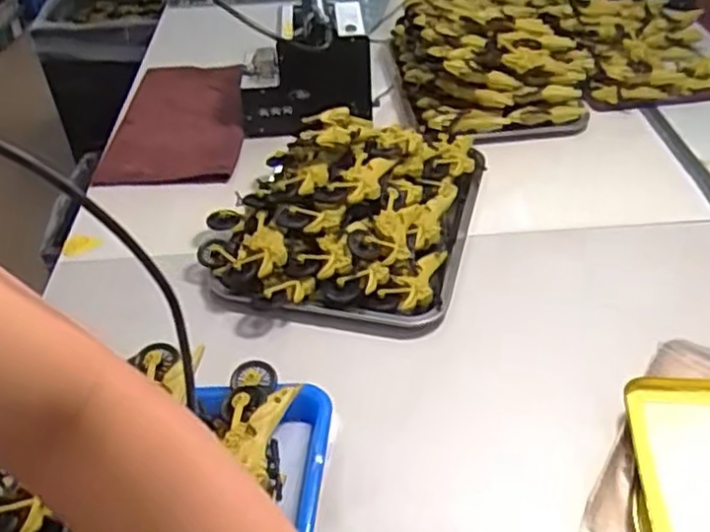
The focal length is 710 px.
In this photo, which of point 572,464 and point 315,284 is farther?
point 315,284

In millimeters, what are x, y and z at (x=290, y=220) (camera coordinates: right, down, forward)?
(-70, -49, 766)

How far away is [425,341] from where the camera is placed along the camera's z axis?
710 mm

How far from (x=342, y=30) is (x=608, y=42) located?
1.409 feet

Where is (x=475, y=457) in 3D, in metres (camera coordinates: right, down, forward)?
(0.102, 0.162, 0.596)

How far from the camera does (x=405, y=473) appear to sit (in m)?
0.589

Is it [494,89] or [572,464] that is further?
[494,89]

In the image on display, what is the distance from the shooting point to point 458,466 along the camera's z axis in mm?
592

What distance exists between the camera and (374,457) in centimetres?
60.2

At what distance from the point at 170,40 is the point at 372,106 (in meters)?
0.703

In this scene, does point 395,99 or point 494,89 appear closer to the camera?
point 494,89

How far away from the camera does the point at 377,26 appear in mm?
1317

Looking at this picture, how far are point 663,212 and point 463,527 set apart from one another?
1.602 feet

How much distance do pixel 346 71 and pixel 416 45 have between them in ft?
0.471

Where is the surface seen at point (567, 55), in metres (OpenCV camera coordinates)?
(0.303, -0.300, 1.001)

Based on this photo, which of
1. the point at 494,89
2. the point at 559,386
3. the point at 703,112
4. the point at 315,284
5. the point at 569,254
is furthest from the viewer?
the point at 703,112

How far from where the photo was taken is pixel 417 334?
2.328ft

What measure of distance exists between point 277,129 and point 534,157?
363 millimetres

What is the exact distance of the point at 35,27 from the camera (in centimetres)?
174.5

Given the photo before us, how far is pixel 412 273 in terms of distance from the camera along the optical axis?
74.7 centimetres

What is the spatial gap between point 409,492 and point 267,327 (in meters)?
0.244

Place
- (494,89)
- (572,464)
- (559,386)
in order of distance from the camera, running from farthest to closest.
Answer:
(494,89), (559,386), (572,464)

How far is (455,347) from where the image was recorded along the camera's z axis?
707mm
